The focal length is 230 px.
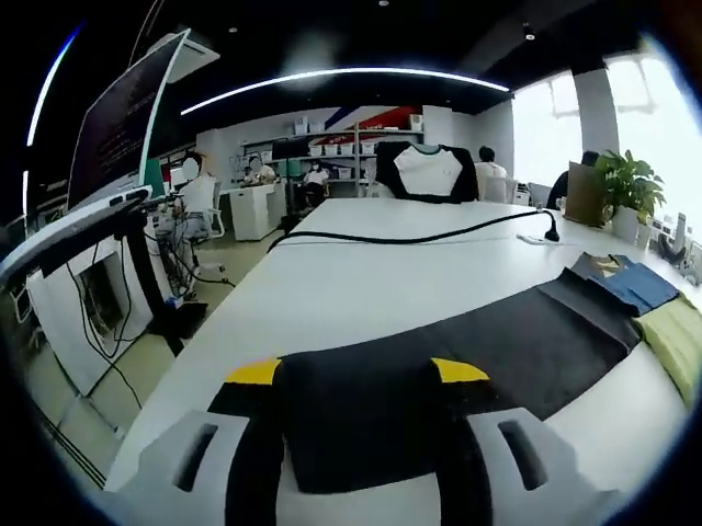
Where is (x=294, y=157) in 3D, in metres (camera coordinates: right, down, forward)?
(-0.993, -1.598, 3.225)

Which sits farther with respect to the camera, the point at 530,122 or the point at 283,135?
the point at 283,135

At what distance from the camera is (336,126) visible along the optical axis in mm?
4605

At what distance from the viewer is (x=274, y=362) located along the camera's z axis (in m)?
0.100

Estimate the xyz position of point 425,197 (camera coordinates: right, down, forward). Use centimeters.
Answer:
(25.3, -23.9, 83.3)

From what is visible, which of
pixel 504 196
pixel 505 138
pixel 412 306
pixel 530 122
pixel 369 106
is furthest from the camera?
pixel 369 106

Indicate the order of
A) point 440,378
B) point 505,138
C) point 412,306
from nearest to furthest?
point 440,378 → point 412,306 → point 505,138

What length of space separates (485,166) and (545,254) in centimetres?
258.9

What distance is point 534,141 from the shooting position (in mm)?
2518

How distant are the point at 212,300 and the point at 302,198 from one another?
3218mm

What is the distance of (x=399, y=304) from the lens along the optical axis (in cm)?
18.7

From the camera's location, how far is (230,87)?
8.887 feet

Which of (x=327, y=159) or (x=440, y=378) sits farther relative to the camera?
(x=327, y=159)

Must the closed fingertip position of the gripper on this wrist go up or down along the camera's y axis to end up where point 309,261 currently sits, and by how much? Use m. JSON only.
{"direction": "up", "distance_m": 0.049}

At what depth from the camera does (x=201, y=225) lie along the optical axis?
155.2cm

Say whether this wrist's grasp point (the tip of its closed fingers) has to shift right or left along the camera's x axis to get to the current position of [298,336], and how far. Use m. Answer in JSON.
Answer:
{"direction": "left", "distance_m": 0.039}

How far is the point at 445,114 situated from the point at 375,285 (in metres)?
5.498

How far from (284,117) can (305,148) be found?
89.97 inches

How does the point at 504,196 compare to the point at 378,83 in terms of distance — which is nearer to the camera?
the point at 504,196

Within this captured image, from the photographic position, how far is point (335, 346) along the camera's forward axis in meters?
0.141

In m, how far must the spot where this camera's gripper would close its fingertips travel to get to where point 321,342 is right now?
0.030

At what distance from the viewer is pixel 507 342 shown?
12.7 centimetres

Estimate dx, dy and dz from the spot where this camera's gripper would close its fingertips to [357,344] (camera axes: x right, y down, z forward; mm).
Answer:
(2, 4, 17)

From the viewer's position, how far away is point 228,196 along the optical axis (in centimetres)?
287.1

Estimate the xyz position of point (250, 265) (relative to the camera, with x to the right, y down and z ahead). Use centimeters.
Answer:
(-114.3, 5.7, 225.5)

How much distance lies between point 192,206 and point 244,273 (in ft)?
2.729

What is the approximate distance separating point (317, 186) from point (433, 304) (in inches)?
178.52
